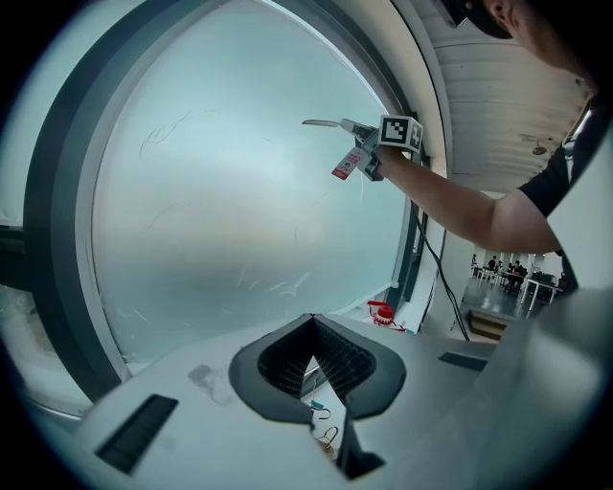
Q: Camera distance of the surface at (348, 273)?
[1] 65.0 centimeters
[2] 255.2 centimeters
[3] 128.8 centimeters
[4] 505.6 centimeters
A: 1
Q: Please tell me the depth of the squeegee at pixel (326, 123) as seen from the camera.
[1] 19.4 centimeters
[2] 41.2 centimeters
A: 2
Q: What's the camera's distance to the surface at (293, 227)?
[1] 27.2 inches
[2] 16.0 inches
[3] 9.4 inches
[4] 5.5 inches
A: 2
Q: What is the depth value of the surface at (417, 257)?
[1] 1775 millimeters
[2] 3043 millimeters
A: 1
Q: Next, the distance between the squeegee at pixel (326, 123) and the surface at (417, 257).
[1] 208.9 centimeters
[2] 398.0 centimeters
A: 1
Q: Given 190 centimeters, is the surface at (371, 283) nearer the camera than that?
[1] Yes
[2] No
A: 1
